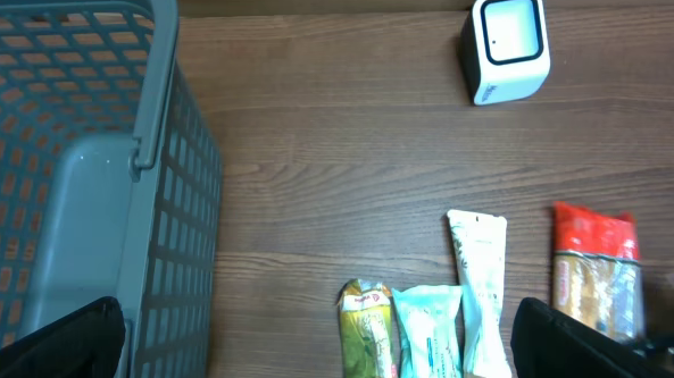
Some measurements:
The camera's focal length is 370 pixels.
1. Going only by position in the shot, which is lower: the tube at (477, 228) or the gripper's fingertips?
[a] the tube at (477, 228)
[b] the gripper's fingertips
b
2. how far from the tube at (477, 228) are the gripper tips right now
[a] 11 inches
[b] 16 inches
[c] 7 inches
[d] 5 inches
b
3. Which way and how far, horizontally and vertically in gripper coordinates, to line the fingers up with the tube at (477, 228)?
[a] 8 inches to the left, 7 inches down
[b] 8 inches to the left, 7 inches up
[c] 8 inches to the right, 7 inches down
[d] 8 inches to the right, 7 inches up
c
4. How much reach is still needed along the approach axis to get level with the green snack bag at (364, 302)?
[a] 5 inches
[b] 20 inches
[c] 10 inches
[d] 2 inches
c
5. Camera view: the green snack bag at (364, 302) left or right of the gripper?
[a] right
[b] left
a
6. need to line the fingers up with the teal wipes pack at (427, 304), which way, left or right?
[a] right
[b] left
a
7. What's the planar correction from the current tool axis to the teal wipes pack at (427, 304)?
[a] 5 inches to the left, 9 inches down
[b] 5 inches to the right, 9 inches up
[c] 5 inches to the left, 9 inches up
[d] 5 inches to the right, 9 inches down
d
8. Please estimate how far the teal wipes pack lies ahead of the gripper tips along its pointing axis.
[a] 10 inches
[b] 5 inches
a
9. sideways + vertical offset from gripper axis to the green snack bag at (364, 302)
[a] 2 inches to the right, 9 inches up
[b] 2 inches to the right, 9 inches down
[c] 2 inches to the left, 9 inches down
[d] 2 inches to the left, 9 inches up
b
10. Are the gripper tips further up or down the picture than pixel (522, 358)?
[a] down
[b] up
b
